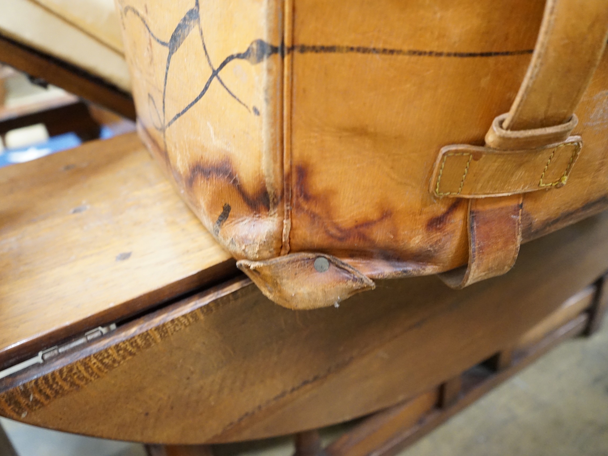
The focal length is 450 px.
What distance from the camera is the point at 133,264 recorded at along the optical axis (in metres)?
0.48

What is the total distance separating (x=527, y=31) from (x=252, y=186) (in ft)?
0.80

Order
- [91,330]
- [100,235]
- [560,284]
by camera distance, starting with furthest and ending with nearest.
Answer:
1. [560,284]
2. [100,235]
3. [91,330]

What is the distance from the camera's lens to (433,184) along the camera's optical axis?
0.38m

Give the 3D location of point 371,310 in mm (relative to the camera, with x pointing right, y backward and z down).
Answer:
(91, -597, 110)

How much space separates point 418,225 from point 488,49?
15 centimetres

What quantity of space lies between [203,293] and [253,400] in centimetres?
18

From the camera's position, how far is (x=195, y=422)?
0.54 meters

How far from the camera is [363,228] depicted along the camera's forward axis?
38 cm

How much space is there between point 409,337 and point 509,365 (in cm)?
56

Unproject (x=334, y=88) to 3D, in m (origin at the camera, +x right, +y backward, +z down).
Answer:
(0.02, -0.32, -0.10)

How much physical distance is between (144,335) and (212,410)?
15 cm

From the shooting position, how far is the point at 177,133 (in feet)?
1.48

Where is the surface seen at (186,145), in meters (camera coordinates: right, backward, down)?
(-0.11, -0.44, -0.08)

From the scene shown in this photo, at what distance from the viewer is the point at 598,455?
0.95 m

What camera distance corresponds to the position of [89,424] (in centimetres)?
46

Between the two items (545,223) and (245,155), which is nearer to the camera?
(245,155)

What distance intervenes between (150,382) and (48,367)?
0.10 m

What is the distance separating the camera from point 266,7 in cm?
28

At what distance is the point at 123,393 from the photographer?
47cm

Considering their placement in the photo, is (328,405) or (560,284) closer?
(328,405)

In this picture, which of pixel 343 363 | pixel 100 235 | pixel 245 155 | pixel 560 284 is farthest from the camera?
pixel 560 284
